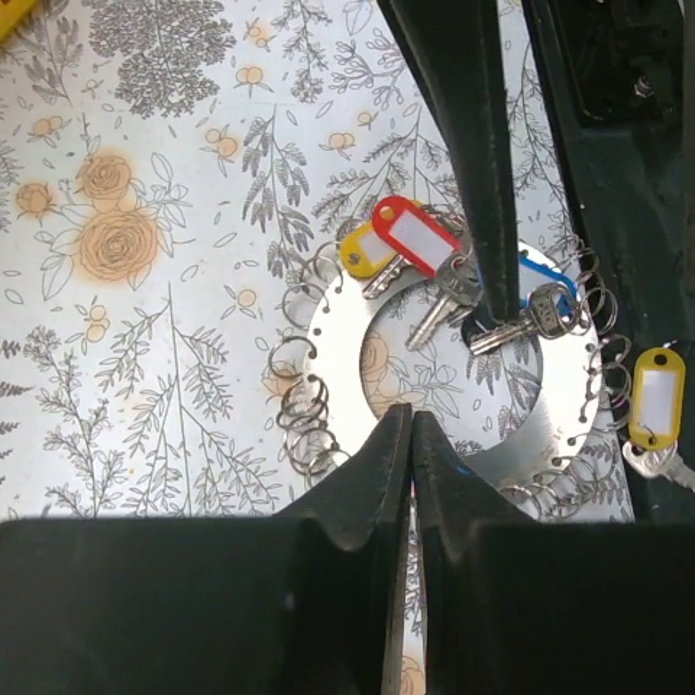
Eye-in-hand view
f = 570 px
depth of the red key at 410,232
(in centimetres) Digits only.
27.4
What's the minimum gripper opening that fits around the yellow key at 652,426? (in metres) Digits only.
0.022
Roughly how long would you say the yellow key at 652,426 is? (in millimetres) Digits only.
48
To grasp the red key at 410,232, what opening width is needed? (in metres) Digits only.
0.023
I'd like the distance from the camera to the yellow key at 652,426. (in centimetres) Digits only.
26.2
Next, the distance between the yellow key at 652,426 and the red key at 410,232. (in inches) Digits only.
5.7
